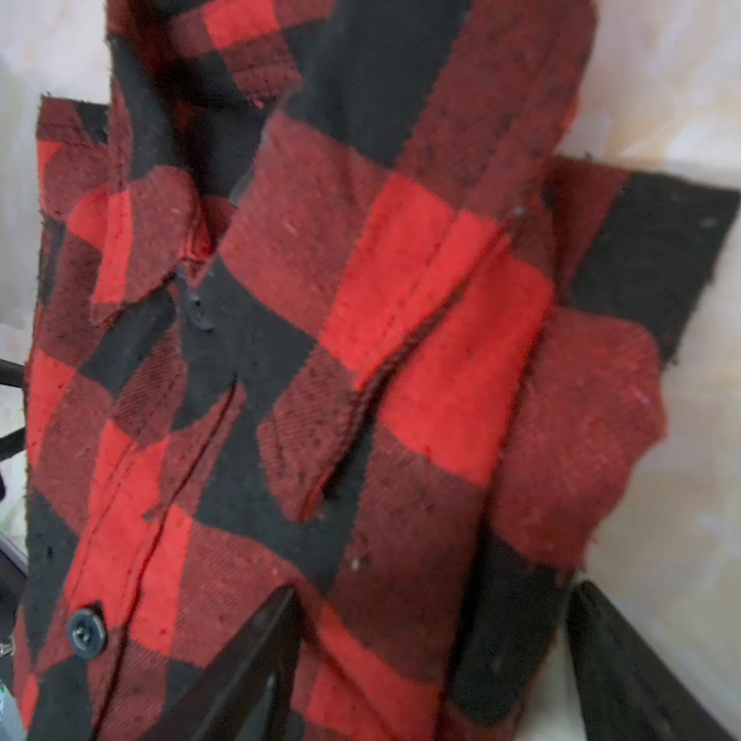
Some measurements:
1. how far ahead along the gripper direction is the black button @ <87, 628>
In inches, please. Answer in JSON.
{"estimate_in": 0.5}
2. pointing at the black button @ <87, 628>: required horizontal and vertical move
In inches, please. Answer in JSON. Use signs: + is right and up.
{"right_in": -3.8, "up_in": -1.1}
